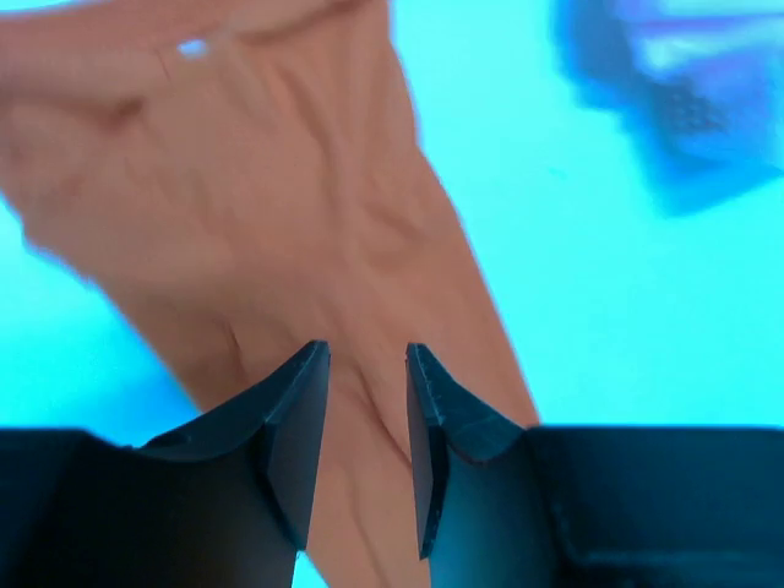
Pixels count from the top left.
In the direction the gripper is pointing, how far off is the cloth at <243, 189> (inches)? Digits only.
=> 4.7
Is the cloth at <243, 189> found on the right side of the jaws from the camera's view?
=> no
